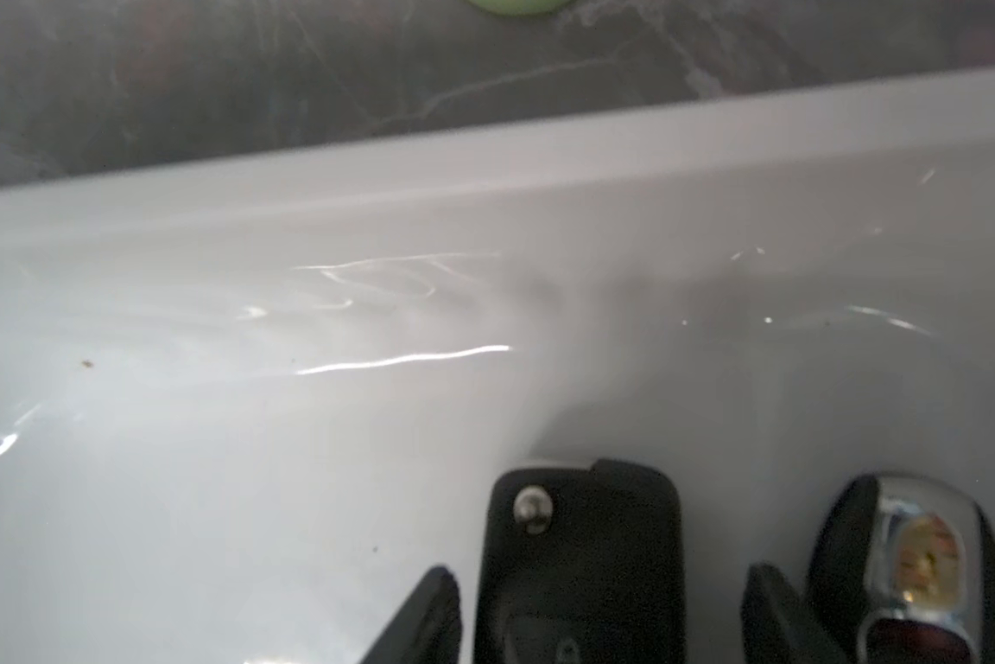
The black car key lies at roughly 9 centimeters from the camera.
